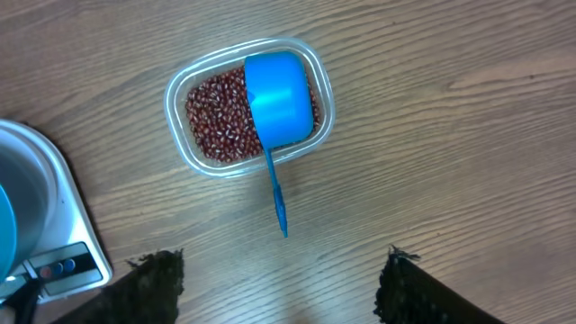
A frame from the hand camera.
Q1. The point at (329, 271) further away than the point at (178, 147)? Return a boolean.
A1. True

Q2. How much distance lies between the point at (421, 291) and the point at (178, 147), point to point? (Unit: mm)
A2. 253

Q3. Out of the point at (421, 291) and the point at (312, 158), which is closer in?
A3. point at (421, 291)

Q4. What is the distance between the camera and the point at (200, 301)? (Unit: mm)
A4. 378

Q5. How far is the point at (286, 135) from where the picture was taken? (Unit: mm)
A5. 238

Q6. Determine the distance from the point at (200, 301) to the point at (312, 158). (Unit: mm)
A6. 236

